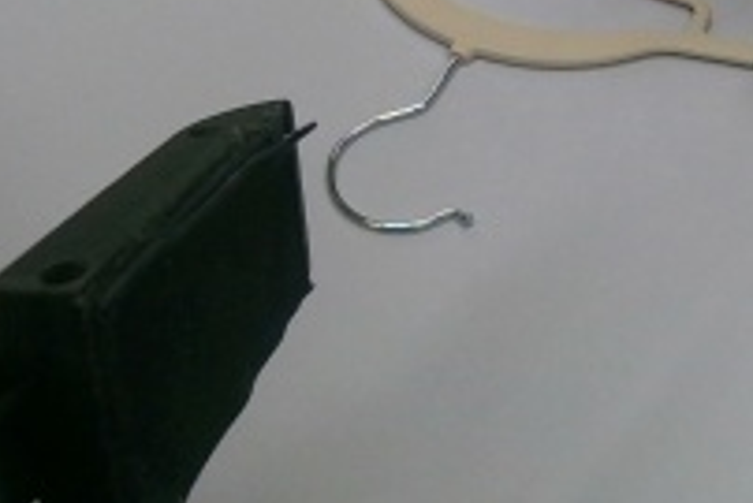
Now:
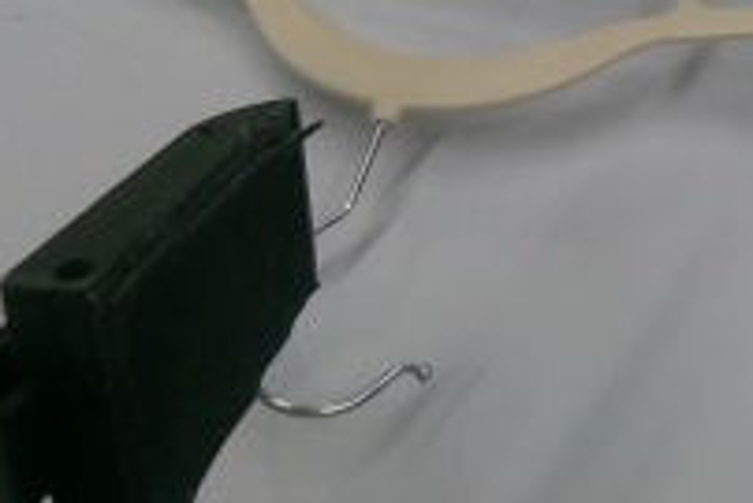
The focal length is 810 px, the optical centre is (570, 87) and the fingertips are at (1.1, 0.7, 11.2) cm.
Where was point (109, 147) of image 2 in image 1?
[246, 31]
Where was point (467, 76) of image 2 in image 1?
[525, 40]
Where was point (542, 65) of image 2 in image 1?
[581, 46]
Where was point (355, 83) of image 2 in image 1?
[440, 25]
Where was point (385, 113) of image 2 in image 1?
[461, 50]
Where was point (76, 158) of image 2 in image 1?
[219, 34]
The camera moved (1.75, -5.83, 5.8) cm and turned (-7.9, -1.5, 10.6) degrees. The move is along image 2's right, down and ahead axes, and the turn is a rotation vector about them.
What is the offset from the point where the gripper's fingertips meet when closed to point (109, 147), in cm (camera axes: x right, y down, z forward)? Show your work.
Match in image 1: (246, 31)
Lens distortion: small
Corrected for the turn = (246, 31) rotated by (7.9, 1.5, -10.6) degrees = (251, -22)
Shift in y = -22 − 147 = -169 px
Pixels from centre = -22 − 87 = -109 px
Depth = (focal length × move down − pixels from centre × move ahead) ÷ shift = (810 × (-5.83) − (-109) × 5.8) ÷ (-169) = (-4722.3 − (-632.2)) ÷ (-169) = -4090.1 ÷ (-169) = 24.2 cm
Right of the camera = (x − centre x) × depth ÷ focal length = (109 − 570) × 24.2 ÷ 810 = -13.8 cm
Down from the camera = (y − centre y) × depth ÷ focal length = (147 − 87) × 24.2 ÷ 810 = 1.8 cm
Offset = (right, down, depth) − fingertips = (-13.8, 1.8, 24.2) − (1.1, 0.7, 11.2) = (-14.9, 1.1, 13.0) cm
Would the fingertips close on that exact spot? no
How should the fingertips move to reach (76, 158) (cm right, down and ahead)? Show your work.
Match in image 1: (219, 34)
Lens distortion: small
Corrected for the turn = (219, 34) rotated by (7.9, 1.5, -10.6) degrees = (225, -14)
Shift in y = -14 − 158 = -172 px
Pixels from centre = -14 − 87 = -101 px
Depth = (focal length × move down − pixels from centre × move ahead) ÷ shift = (810 × (-5.83) − (-101) × 5.8) ÷ (-172) = (-4722.3 − (-585.8)) ÷ (-172) = -4136.5 ÷ (-172) = 24.0 cm
Right of the camera ≈ -14.8 cm
Down from the camera ≈ 2.1 cm
Offset = (right, down, depth) − fingertips = (-14.8, 2.1, 24.0) − (1.1, 0.7, 11.2) = (-15.9, 1.4, 12.8) cm
Would the fingertips close on that exact spot? no
